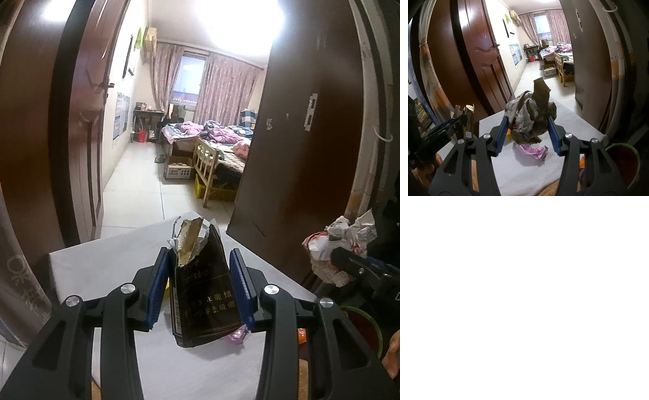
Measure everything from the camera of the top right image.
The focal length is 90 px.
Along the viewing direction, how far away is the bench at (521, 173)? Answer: ~24.7 cm
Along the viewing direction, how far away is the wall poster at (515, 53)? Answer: ~242.4 cm
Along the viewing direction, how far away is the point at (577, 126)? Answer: ~36.4 cm
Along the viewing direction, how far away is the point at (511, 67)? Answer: ~192.1 cm
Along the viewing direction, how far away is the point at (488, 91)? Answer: ~71.8 cm
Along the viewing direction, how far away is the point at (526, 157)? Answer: ~30.9 cm
